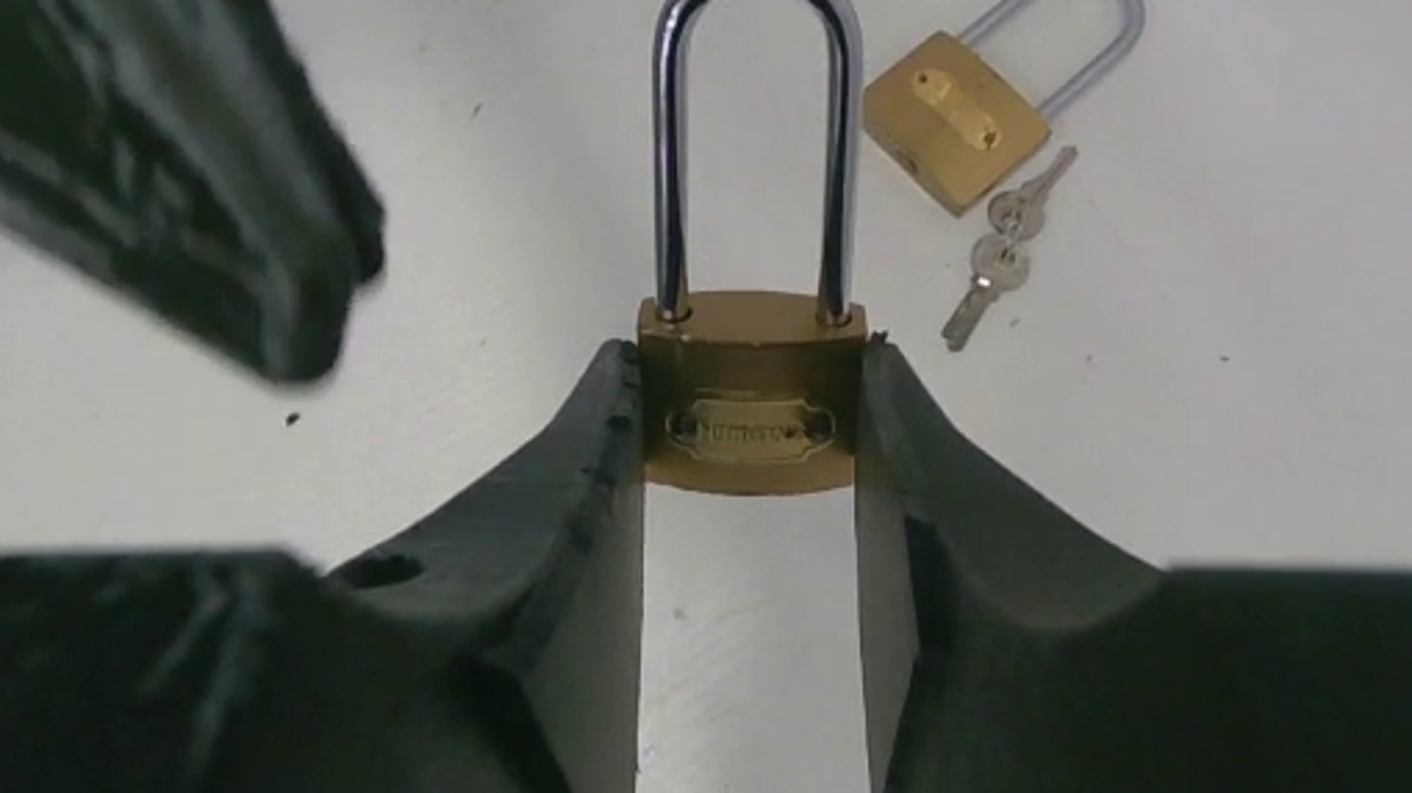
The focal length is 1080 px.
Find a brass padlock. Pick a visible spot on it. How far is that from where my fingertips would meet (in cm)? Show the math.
Where the fingertips would meet: pixel (759, 369), depth ≈ 14.9 cm
Brass padlock: pixel (750, 372), depth ≈ 13.8 cm
Ahead = object depth − fingertip depth = 13.8 − 14.9 = -1.1 cm
Right of the fingertips ≈ -0.1 cm
Down from the fingertips ≈ -0.1 cm
Distance = √(ahead² + right² + down²) = √((-1.1)² + (-0.1)² + (-0.1)²) = 1.1 cm
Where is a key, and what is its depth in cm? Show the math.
Pixel: (997, 262)
Edges: (949, 316), (1020, 242)
Size in pixels = √((1020 − 949)² + (316 − 242)²) = 103 px
Physical size ≈ 3.6 cm
Distance = focal length × physical size ÷ size in pixels = 1080 × 3.6 ÷ 103 = 37.7 cm
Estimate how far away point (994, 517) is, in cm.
8.7
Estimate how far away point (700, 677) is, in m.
0.33
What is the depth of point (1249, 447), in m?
0.35
